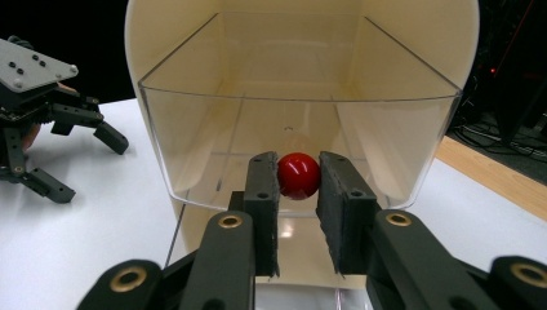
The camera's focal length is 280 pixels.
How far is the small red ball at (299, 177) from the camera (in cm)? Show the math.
Real size: about 1.6 cm
Edge pixels: (299, 153), (299, 199)
Apparent size = 199 - 153 = 46 px
Distance from the camera = focal length * real size / apparent size = 280 * 1.6 / 46 = 9.7 cm
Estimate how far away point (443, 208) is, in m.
0.283
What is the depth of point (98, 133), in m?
0.331
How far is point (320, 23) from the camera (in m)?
0.246
